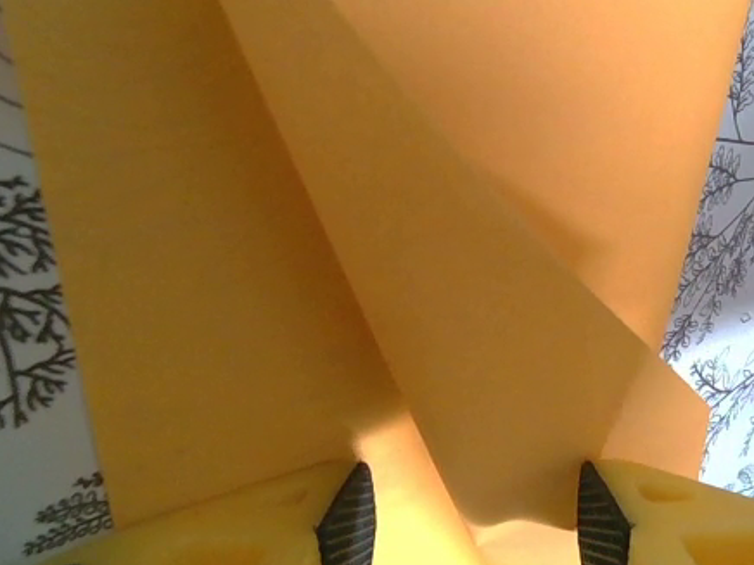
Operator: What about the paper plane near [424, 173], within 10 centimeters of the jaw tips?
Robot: Yep
